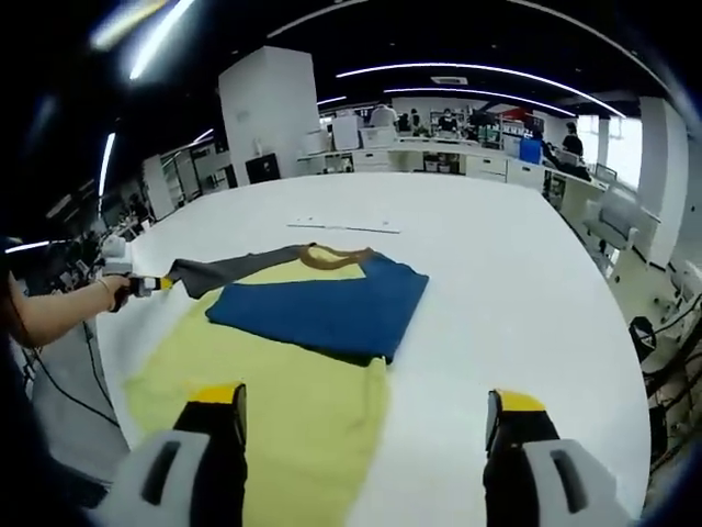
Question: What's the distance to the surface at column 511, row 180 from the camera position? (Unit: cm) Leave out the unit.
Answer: 171.4

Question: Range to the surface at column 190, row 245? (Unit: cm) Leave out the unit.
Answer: 59.4

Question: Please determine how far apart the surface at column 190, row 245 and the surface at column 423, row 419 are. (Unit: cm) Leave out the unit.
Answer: 78.2

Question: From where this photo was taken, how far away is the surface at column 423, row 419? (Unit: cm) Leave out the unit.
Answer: 17.1

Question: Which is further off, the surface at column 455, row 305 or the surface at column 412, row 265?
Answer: surface at column 412, row 265

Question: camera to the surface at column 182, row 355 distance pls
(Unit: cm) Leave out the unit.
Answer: 24.5

